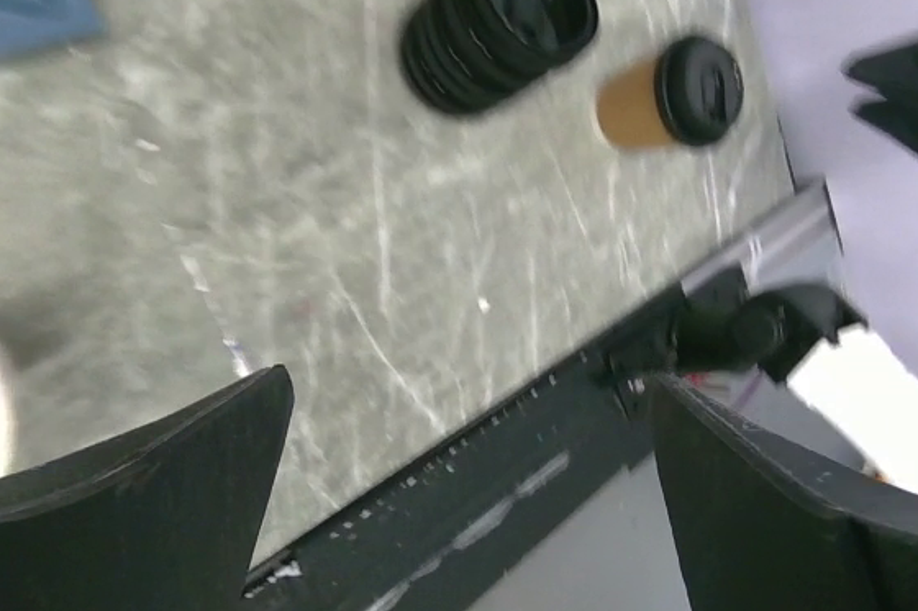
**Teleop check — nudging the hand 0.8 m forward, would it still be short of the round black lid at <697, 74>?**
no

